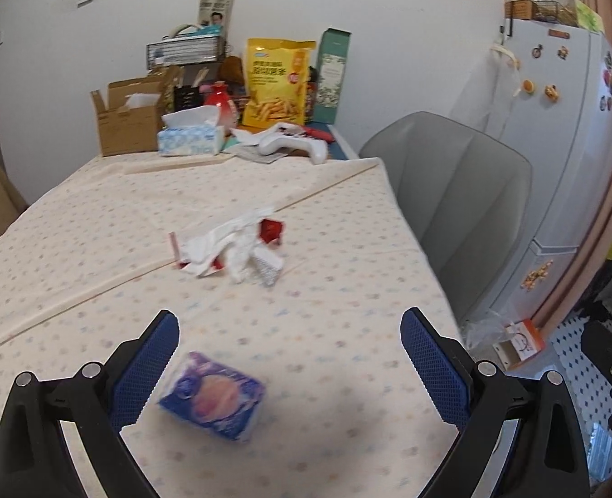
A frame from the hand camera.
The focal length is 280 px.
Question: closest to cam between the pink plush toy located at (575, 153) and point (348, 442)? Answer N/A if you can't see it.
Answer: N/A

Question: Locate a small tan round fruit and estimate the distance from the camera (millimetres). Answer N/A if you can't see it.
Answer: N/A

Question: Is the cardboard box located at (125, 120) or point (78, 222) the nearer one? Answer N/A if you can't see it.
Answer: Point (78, 222) is closer.

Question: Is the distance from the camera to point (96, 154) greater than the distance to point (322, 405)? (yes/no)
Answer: yes

